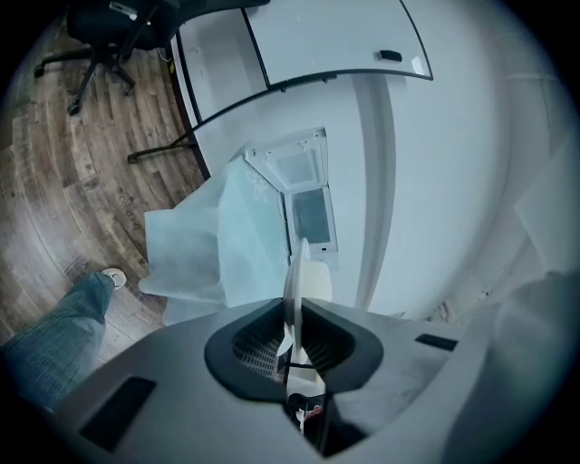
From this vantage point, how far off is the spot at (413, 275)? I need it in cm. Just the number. 123
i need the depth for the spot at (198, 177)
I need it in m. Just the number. 1.02
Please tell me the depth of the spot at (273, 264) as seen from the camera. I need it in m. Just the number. 0.52
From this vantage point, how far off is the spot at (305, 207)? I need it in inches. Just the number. 28
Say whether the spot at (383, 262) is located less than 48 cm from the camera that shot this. no
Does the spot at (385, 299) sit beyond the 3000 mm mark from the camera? no
